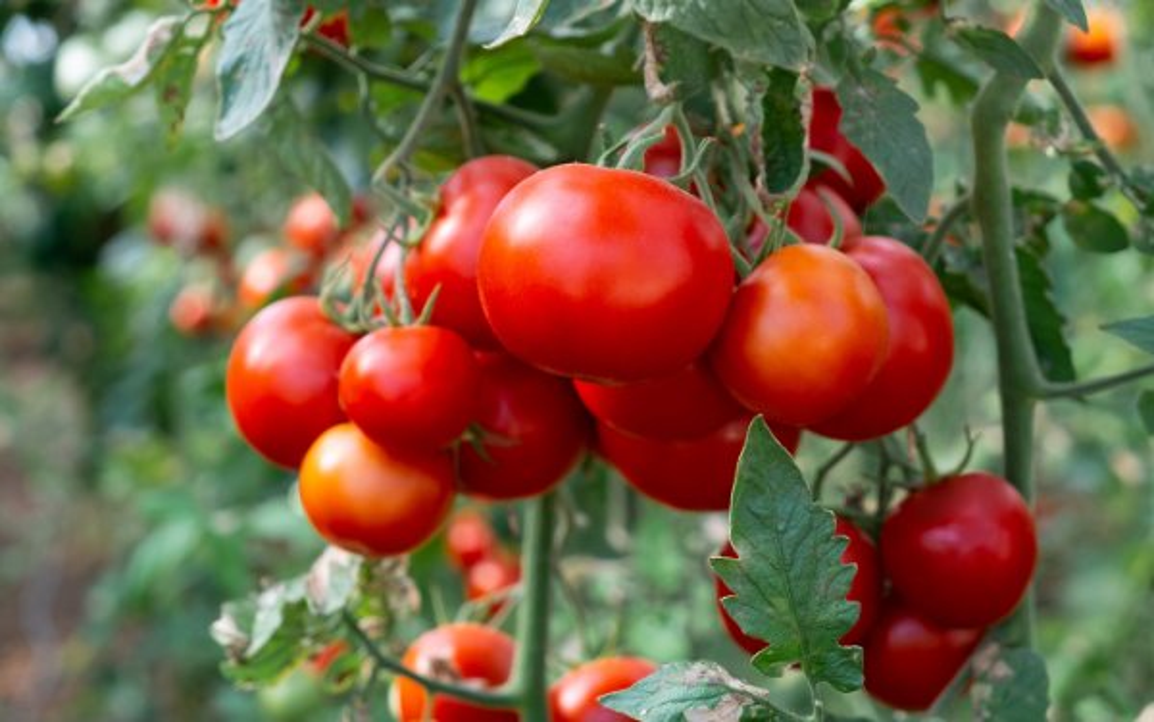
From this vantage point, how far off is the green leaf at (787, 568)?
About 67.2 cm

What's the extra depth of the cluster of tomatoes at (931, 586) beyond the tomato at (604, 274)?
About 12.6 cm

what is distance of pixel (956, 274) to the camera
About 83.6 cm

